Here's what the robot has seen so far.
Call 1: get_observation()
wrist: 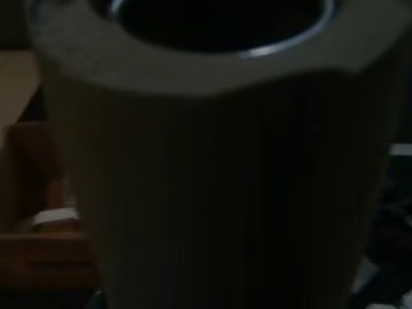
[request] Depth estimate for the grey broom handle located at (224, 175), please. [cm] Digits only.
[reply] 5
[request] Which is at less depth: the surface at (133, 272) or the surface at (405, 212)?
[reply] surface at (133, 272)
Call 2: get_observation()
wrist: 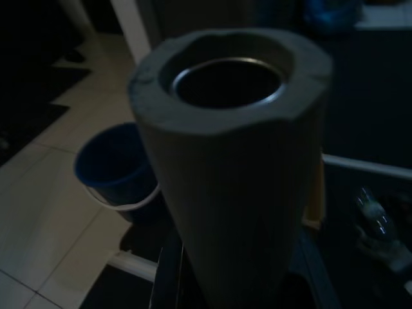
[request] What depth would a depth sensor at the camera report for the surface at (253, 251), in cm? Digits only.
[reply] 6
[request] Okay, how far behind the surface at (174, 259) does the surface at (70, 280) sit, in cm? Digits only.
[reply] 82
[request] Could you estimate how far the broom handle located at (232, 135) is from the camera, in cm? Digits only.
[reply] 5
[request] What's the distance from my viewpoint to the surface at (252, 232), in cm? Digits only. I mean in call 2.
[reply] 6
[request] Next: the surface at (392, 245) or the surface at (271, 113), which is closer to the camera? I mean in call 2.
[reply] surface at (271, 113)
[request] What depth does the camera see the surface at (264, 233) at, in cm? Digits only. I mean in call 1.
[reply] 5
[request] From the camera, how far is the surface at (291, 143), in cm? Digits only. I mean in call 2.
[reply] 5
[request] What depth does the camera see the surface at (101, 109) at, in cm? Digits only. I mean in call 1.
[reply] 5
